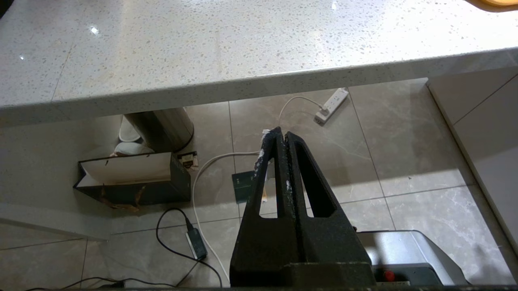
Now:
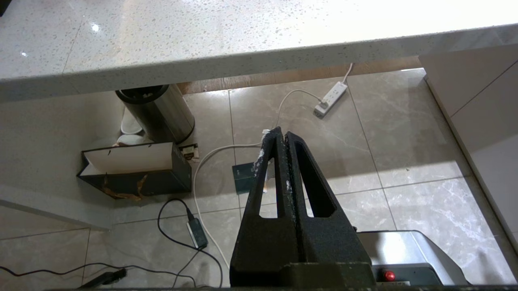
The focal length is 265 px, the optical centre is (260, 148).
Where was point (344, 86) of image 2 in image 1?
[346, 92]
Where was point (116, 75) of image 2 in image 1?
[108, 102]
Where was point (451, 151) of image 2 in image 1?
[454, 159]
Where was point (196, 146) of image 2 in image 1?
[195, 154]
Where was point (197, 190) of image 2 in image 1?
[196, 199]
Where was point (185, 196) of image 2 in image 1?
[184, 206]
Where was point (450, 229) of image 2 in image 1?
[453, 239]
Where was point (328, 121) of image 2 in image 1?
[329, 128]
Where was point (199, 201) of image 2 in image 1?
[198, 210]
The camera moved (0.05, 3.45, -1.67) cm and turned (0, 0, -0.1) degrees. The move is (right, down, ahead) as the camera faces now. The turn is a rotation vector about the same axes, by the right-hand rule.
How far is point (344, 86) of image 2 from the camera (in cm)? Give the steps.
Same point in image 1: (346, 92)
Lens distortion: small
Corrected for the turn = (346, 92) rotated by (0, 0, 0.1) degrees = (346, 92)
Disparity in y = 92 - 86 = 6 px, too small to triangulate
Depth ≈ 129.8 cm
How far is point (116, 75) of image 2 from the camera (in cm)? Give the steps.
Same point in image 1: (108, 102)
Lens distortion: small
Corrected for the turn = (108, 102) rotated by (0, 0, 0.1) degrees = (108, 102)
Disparity in y = 102 - 75 = 27 px
Pixels from centre = 102 - 148 = -46 px
Depth = (focal length × move down - pixels from centre × move ahead) / disparity = (265 × 3.45 - (-46) × (-1.67)) / 27 = (914.25 - 76.82) / 27 = 837.43 / 27 = 31.0 cm
